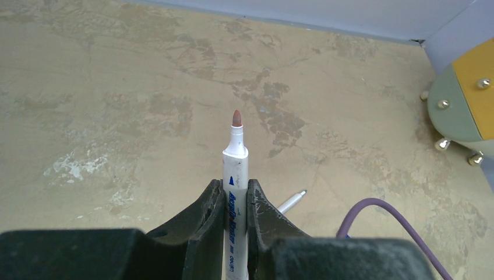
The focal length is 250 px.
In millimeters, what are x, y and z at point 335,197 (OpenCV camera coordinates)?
(157, 103, 467)

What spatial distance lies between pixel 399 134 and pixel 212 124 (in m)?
0.440

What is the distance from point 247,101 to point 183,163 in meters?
0.174

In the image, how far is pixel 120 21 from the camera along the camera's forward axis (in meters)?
0.475

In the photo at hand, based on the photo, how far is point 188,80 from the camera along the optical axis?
0.470 m

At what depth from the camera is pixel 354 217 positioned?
457mm

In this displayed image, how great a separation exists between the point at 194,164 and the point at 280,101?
0.723ft

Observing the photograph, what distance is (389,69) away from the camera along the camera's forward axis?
670 mm

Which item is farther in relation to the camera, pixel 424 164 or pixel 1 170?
pixel 424 164

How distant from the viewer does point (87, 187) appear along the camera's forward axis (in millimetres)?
353

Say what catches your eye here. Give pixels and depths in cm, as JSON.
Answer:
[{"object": "white pen", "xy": [235, 175], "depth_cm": 11.7}]

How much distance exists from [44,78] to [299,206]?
46.7 centimetres

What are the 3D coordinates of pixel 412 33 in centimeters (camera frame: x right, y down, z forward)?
(49.4, -33.1, 75.5)

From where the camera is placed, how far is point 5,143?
344 millimetres

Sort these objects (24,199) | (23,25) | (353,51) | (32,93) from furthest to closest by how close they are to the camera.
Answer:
(353,51), (23,25), (32,93), (24,199)

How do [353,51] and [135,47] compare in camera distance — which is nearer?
[135,47]

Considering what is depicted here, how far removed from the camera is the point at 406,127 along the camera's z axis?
601 mm

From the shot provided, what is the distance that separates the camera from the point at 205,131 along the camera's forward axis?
441mm
